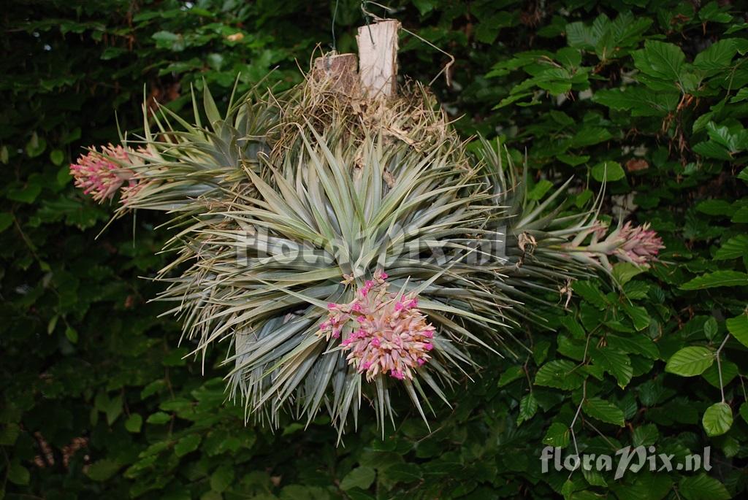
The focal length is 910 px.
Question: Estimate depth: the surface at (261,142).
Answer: 1172 millimeters

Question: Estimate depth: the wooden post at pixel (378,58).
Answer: 1153 millimeters

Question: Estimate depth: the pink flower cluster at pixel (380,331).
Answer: 899 millimeters

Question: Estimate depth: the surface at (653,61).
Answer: 1301 millimeters

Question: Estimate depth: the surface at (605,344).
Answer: 1314 millimeters

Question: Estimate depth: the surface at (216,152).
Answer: 1168 millimeters

